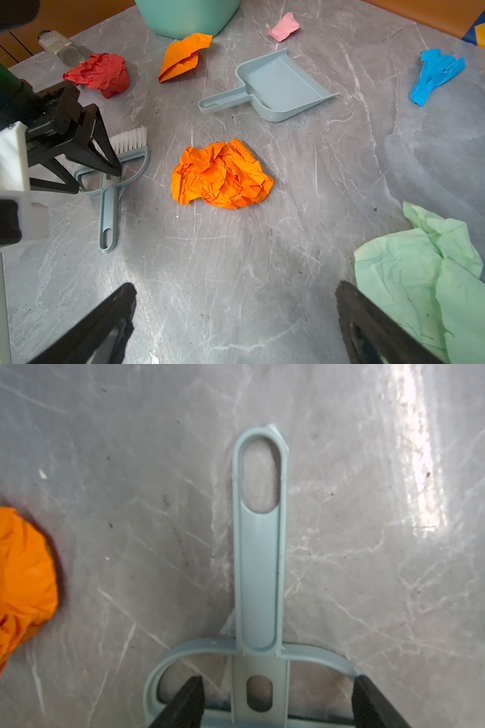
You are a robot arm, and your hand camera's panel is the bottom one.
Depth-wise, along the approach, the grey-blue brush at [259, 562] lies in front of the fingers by 2.1 centimetres.
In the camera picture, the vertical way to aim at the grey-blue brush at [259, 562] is up.
